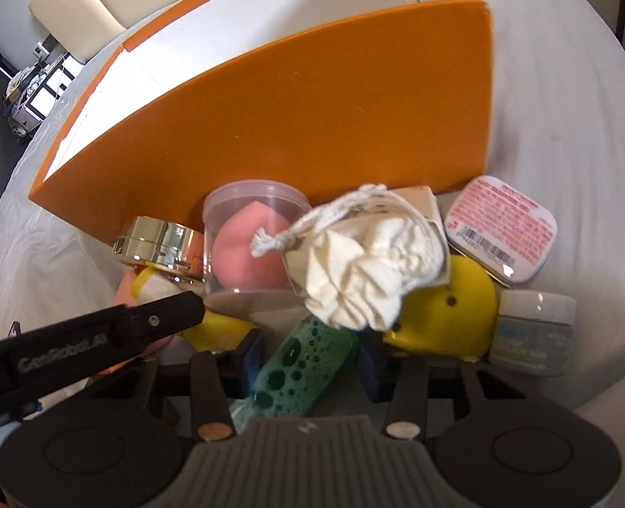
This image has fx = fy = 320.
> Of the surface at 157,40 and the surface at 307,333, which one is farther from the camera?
The surface at 157,40.
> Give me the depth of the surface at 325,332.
13.2 centimetres.
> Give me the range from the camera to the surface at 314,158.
15.4 centimetres.
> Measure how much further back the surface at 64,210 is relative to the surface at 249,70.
8.2 centimetres.
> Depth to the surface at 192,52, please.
28.6 centimetres.
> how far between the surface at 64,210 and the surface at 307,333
20.3 centimetres.
